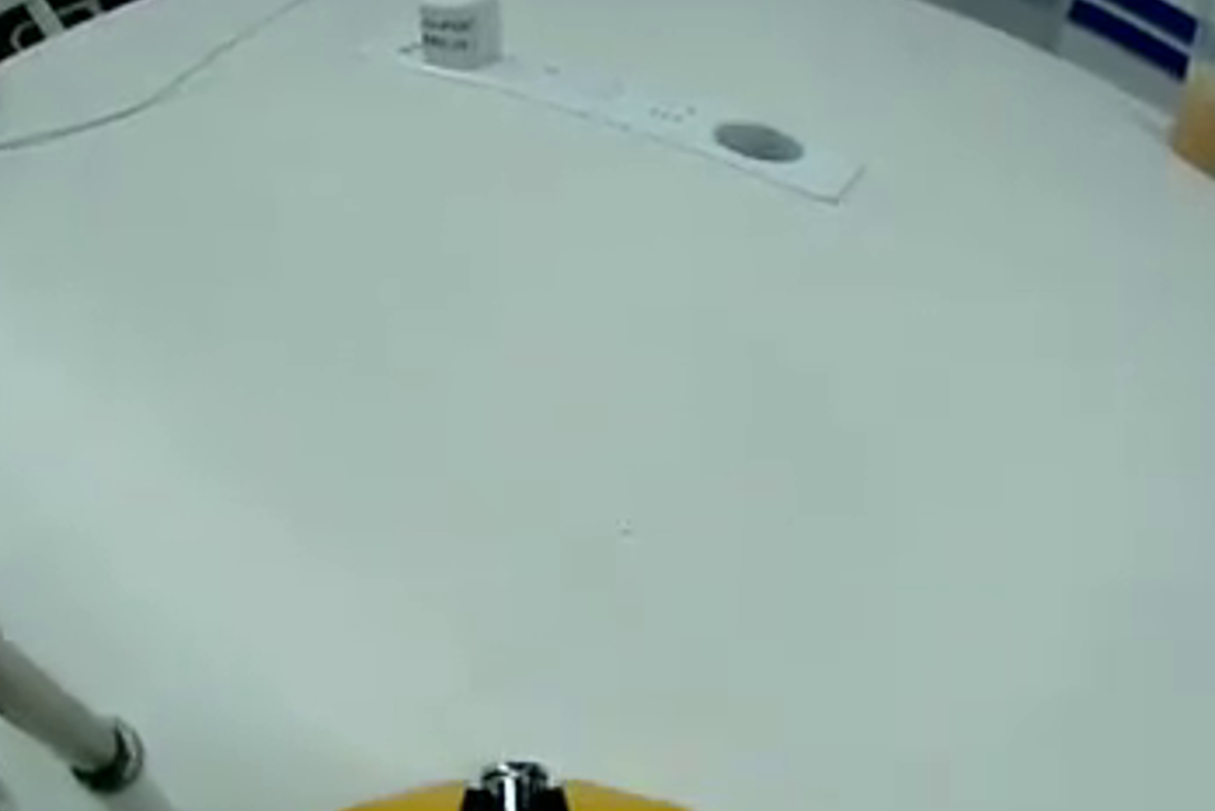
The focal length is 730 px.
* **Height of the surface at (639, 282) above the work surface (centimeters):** 0.0
